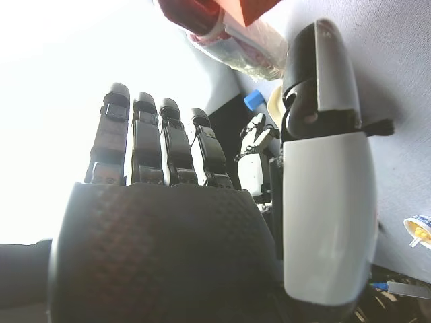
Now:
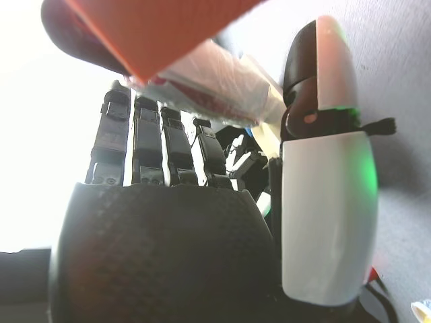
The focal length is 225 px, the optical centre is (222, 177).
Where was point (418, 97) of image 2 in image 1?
[399, 42]
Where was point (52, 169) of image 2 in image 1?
[62, 159]
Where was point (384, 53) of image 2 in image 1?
[373, 11]
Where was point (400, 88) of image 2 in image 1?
[386, 37]
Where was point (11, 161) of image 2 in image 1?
[22, 154]
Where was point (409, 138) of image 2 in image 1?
[394, 76]
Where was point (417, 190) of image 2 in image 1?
[402, 119]
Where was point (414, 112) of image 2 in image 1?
[397, 53]
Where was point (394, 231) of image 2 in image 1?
[386, 164]
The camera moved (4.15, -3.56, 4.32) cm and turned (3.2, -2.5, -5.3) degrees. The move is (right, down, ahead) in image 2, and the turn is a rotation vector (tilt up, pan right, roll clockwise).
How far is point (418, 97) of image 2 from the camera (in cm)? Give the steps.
In image 1: (399, 42)
Lens distortion: too large to triangulate
Depth by eye ≈ 11.2 cm
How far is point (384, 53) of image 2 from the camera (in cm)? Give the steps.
In image 1: (373, 11)
Lens distortion: too large to triangulate
Depth by eye ≈ 11.6 cm
